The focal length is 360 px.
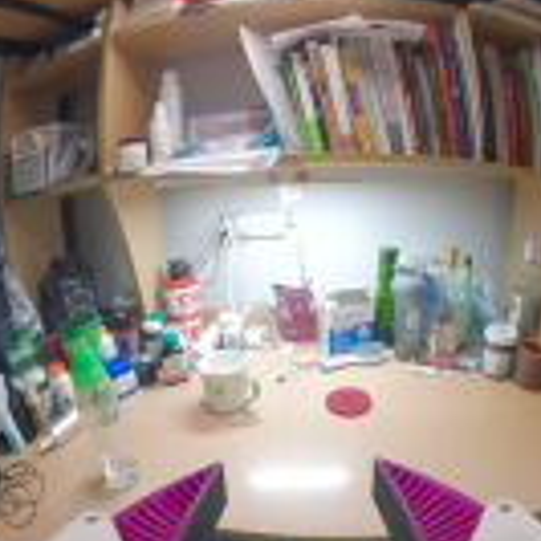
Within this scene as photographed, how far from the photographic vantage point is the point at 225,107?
890 mm

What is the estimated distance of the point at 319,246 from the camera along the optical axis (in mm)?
1034

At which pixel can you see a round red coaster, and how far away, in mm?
(351, 400), 642 mm

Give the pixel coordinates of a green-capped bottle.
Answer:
(95, 364)

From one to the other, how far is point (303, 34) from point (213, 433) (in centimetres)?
74.3

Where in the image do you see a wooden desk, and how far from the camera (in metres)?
(290,457), 0.508 metres

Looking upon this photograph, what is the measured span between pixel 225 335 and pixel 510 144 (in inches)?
29.97

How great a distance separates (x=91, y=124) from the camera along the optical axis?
976mm

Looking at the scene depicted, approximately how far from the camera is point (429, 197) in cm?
94.4

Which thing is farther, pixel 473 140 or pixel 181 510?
pixel 473 140

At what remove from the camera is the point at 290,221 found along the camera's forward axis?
1025 millimetres

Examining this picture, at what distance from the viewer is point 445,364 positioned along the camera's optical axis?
2.412ft

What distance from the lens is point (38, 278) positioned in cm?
88.6

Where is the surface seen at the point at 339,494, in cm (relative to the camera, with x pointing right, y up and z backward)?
(9.4, -31.0, -42.1)

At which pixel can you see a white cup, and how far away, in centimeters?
(229, 384), 61.5 centimeters

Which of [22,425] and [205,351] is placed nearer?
[22,425]

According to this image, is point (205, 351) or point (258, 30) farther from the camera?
point (205, 351)

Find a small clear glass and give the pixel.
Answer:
[119, 461]

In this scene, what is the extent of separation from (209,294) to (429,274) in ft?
2.183

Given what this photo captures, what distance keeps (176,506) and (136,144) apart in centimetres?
68.6

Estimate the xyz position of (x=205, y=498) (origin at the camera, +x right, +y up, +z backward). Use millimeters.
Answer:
(-27, -85, -114)

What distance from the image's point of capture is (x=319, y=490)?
43.3 cm
